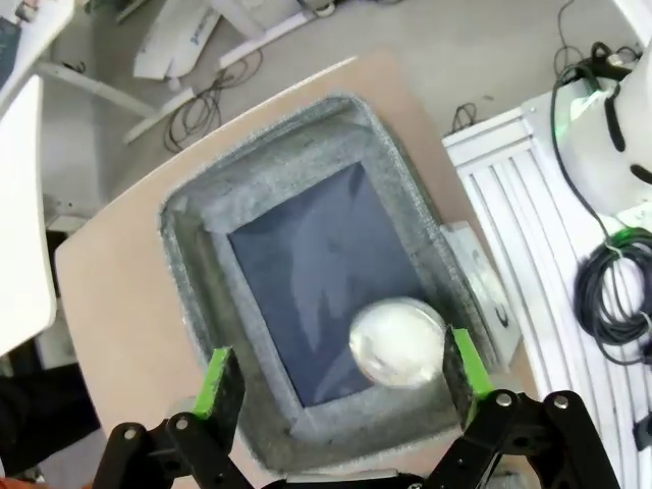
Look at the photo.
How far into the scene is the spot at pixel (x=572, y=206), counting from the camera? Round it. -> 40 centimetres.
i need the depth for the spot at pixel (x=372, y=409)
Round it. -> 33 centimetres.
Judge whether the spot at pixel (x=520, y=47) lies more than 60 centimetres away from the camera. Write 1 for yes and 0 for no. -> 1
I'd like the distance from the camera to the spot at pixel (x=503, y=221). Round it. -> 44 centimetres.
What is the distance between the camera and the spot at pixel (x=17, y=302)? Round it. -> 56 centimetres.
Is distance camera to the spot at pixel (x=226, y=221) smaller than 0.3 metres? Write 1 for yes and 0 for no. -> 0
